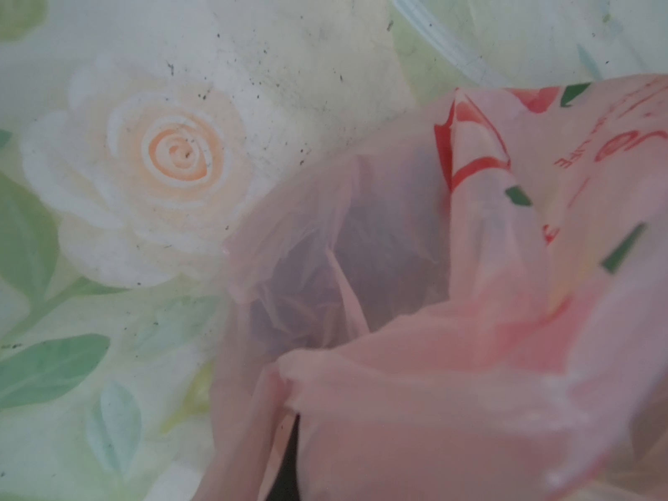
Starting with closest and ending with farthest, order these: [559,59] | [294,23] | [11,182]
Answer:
[11,182] < [294,23] < [559,59]

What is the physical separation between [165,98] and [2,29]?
6.3 cm

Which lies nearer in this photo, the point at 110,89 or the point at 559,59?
the point at 110,89

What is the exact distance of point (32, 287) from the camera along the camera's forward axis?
0.361ft

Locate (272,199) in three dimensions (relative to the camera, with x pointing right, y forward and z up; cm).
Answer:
(-3.3, 14.8, 2.5)

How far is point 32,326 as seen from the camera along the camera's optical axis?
0.360 feet

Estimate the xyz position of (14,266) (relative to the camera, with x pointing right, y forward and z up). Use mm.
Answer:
(-129, 108, -6)

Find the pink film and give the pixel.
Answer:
(429, 390)

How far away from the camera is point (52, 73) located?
0.374 ft

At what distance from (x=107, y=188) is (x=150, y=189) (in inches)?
0.66

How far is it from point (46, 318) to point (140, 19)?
133 mm

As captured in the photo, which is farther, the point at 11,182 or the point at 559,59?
the point at 559,59

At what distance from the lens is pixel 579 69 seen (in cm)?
25.7

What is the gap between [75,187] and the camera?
116 millimetres

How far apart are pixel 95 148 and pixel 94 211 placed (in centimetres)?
2.6

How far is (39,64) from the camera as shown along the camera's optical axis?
0.369ft

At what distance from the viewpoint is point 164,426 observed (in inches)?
4.99

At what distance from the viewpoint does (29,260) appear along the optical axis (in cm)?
11.0
